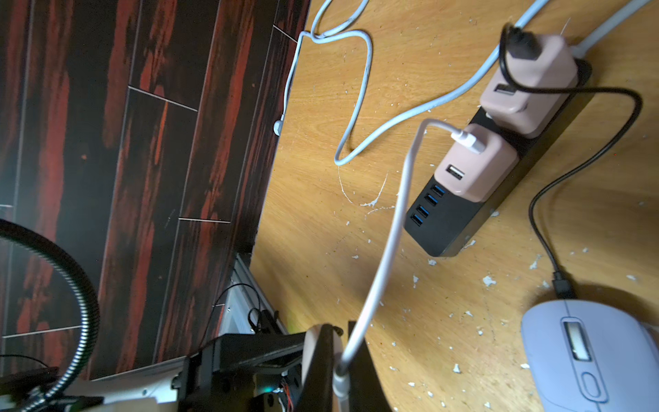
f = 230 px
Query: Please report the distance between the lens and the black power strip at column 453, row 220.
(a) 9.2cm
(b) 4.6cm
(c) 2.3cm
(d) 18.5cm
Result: d
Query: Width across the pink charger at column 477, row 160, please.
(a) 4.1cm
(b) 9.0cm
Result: a
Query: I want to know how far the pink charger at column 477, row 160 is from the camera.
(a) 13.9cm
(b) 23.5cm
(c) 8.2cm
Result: a
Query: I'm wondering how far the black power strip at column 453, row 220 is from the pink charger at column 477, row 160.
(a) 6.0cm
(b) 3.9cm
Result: a
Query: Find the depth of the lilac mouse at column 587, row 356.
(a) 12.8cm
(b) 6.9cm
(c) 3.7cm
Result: a
